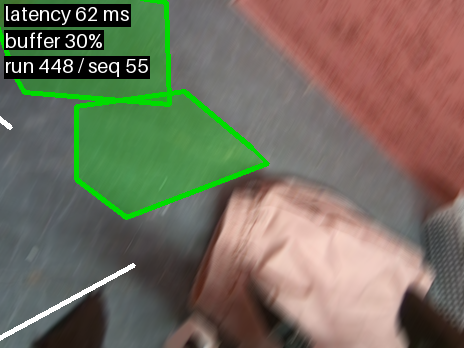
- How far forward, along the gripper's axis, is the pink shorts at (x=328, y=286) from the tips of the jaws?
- 24.0 centimetres ahead.
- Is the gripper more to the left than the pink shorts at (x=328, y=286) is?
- Yes
